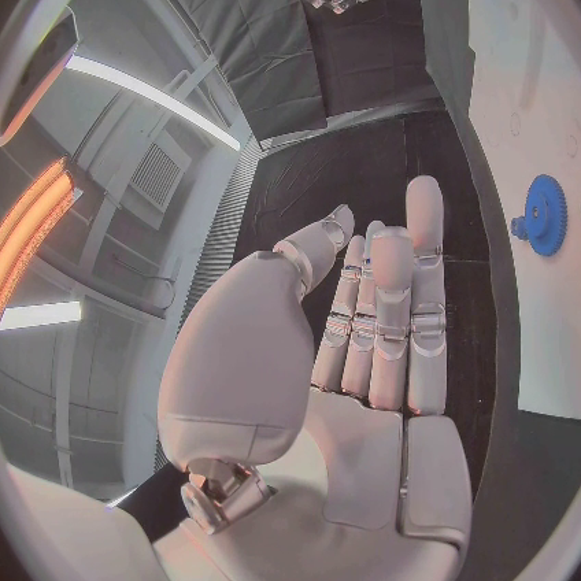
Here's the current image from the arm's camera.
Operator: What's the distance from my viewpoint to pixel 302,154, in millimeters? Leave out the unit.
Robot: 1182
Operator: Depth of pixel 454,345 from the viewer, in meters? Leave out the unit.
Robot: 0.521
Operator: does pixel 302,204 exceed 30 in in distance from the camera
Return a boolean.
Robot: True
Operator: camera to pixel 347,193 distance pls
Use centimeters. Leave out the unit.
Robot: 89.9
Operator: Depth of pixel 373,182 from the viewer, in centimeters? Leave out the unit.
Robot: 83.9
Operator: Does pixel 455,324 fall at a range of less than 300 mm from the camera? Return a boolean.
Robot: False
